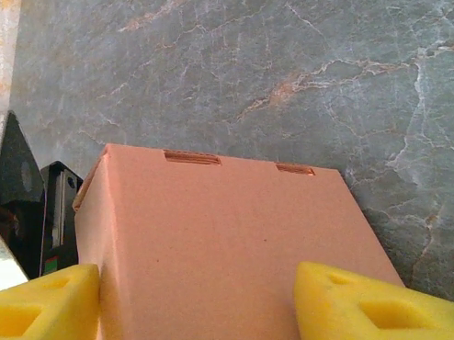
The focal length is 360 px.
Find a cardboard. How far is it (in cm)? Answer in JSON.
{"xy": [198, 238], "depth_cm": 9.4}
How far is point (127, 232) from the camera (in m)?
0.086
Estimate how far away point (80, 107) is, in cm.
36.7
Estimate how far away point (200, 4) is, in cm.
22.9
